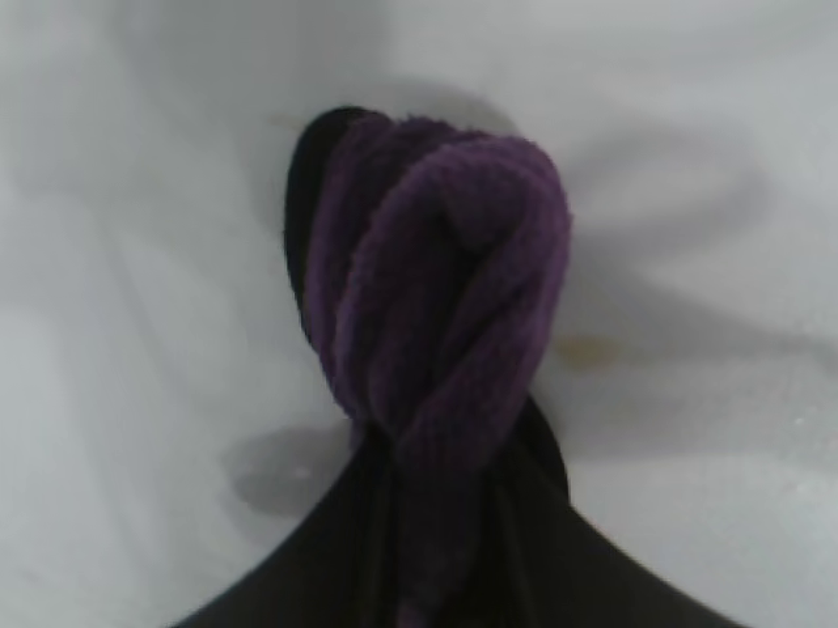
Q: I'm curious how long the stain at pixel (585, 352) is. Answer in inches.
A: 0.5
